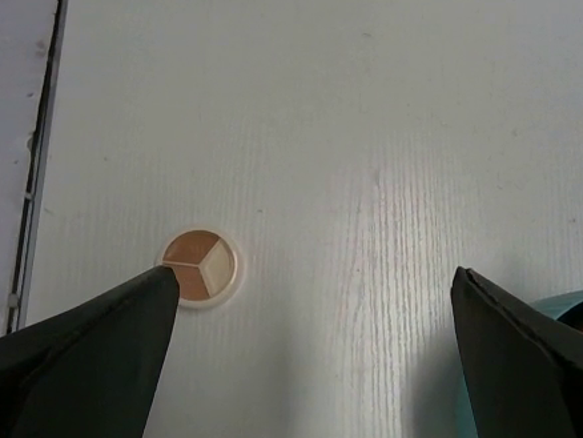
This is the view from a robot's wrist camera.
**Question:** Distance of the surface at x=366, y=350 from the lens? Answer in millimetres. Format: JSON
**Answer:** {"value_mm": 313}

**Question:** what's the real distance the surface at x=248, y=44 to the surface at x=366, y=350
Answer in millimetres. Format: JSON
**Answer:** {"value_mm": 216}

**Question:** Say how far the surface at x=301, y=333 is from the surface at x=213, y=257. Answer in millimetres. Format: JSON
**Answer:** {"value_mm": 69}

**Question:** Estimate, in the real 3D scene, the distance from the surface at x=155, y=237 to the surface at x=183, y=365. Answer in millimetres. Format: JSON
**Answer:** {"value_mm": 79}

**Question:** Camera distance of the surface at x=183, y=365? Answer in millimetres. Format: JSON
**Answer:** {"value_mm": 311}

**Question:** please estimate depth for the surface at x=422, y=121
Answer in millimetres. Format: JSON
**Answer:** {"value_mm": 346}

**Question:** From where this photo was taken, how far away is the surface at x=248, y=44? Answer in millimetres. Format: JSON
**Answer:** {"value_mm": 357}

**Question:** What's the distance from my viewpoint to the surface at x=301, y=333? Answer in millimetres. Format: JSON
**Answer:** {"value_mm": 315}

